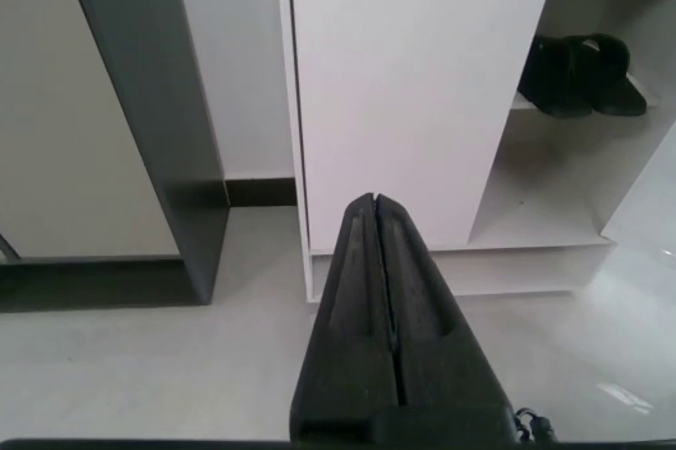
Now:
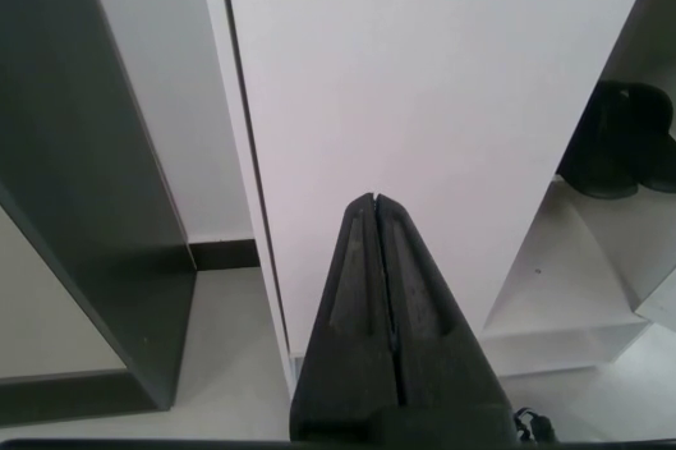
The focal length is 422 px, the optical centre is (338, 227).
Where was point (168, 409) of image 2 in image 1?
[208, 304]
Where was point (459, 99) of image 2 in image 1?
[441, 16]
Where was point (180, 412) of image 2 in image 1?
[217, 309]
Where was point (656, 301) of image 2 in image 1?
[616, 221]
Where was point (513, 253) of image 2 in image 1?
[489, 160]
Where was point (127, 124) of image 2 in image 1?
[188, 62]
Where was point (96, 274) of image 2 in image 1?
[166, 165]
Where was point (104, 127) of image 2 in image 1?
[174, 58]
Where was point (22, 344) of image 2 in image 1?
[106, 222]
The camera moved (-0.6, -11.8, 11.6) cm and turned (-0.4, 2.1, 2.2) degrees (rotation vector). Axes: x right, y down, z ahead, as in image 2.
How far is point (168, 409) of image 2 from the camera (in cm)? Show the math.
Same point in image 1: (208, 304)
Lens distortion: small
Without the rotation = (208, 304) rotated by (0.4, -2.1, -2.2) degrees = (194, 307)
Shift in y = 307 - 409 = -102 px
Pixels from centre = 307 - 227 = 80 px
Depth = (focal length * move down - pixels from centre * move ahead) / shift = (422 * (-11.8) - 80 * 11.6) / (-102) = (-4979.6 - 928) / (-102) = -5907.6 / (-102) = 57.9 cm
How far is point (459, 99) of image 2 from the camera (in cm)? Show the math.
Same point in image 1: (441, 16)
Lens distortion: small
Without the rotation = (441, 16) rotated by (0.4, -2.1, -2.2) degrees = (417, 10)
Shift in y = 10 - 99 = -89 px
Pixels from centre = 10 - 227 = -217 px
Depth = (focal length * move down - pixels from centre * move ahead) / shift = (422 * (-11.8) - (-217) * 11.6) / (-89) = (-4979.6 - (-2517.2)) / (-89) = -2462.4 / (-89) = 27.7 cm
